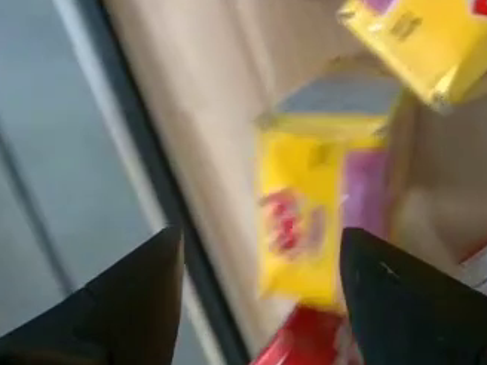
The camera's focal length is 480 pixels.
distance, fingertips to the small yellow cardboard cereal box seen at (334, 141)	4.3 centimeters.
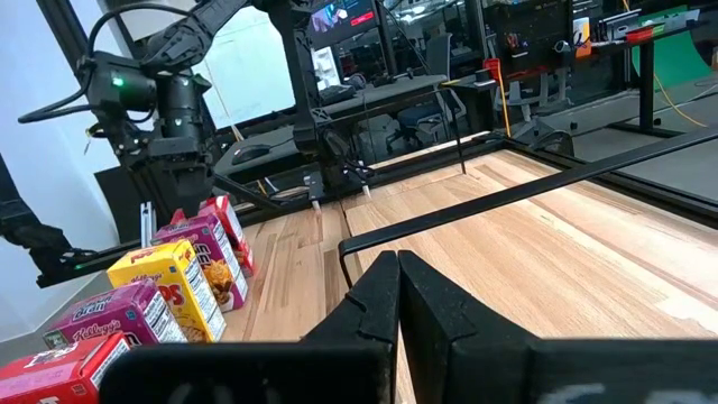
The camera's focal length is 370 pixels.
distance, fingertips to the yellow box seen at (165, 263)	33.2 centimeters.
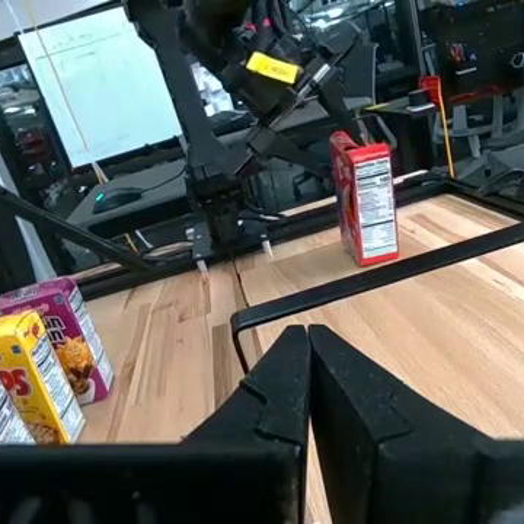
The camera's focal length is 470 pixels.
distance, fingertips to the yellow box seen at (3, 341)	33.3 centimeters.
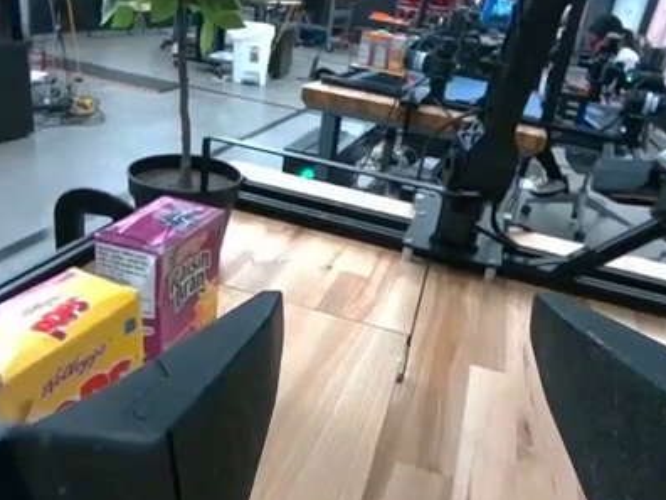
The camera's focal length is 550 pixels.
distance, fingertips to the box seen at (31, 356)	16.3 centimeters.
